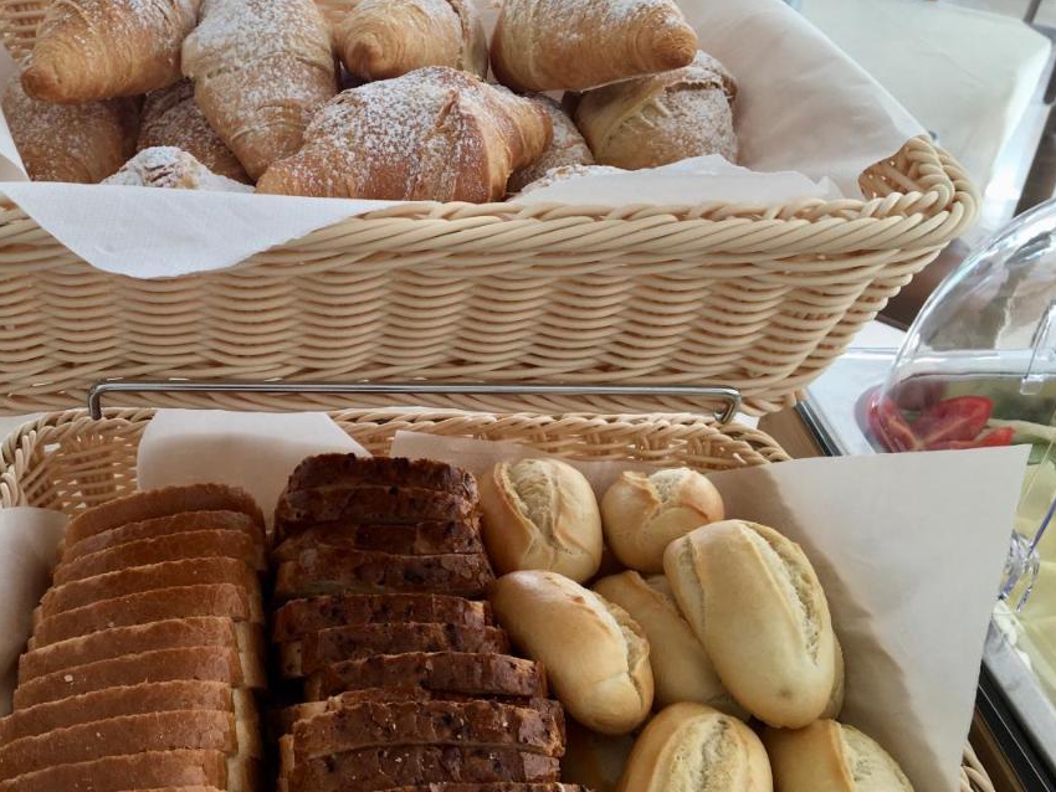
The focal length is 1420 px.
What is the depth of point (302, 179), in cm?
51.8
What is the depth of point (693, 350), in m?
0.51
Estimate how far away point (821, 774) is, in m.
0.48
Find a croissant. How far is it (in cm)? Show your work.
Position in the image: (415, 139)
Edge pixels: (262, 175), (549, 122)
Size in the image = √((549 - 262)² + (175 - 122)²) = 292 px
True size ≈ 10.8 cm
Distance from the camera = focal length × true size / size in the image = 1420 × 10.8 / 292 = 52.5 cm
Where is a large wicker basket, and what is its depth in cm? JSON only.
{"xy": [385, 257], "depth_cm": 45.8}
